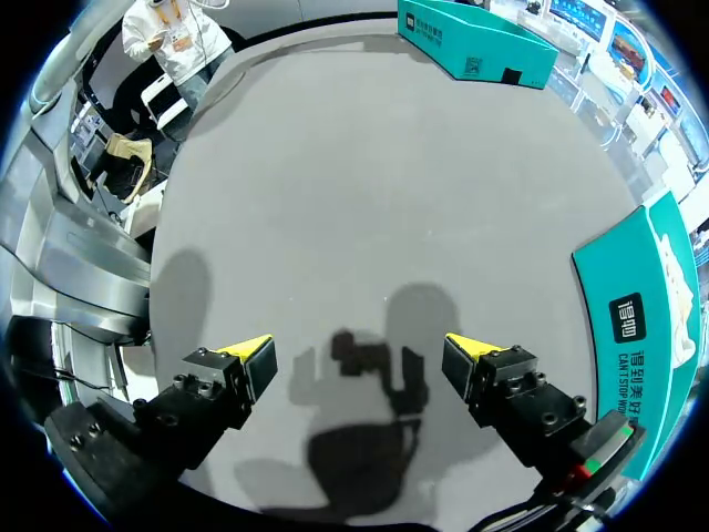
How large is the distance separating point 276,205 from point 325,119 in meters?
0.173

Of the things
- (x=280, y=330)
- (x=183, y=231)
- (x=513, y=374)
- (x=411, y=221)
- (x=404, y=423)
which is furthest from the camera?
(x=183, y=231)

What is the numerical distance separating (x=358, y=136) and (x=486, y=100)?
27.9cm

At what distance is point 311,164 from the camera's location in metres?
0.299

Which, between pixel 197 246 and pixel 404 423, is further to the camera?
pixel 197 246

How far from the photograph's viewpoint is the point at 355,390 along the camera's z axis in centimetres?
20.1

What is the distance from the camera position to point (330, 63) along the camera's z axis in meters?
0.416

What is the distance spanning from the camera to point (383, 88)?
35.5cm

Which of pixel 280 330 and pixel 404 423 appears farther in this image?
pixel 280 330

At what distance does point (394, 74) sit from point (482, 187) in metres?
0.314

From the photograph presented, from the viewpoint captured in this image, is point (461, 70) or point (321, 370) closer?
point (321, 370)

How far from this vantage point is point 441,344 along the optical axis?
0.209 meters

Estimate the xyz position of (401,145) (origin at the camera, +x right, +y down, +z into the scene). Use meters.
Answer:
(0.058, -0.151, 0.298)

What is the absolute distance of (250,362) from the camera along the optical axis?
0.078 m

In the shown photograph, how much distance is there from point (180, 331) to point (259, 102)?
445 millimetres

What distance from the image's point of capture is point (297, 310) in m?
0.234

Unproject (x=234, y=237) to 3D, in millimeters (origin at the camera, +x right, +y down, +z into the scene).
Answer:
(-161, -22, 272)

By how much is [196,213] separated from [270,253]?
16.4 cm

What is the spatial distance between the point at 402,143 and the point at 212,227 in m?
0.292

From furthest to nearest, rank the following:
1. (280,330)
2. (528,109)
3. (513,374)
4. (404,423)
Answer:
1. (528,109)
2. (280,330)
3. (404,423)
4. (513,374)

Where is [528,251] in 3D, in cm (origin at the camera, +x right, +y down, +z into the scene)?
(20.5, -0.5, 23.0)

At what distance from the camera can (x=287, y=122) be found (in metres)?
0.341

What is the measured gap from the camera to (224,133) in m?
0.357
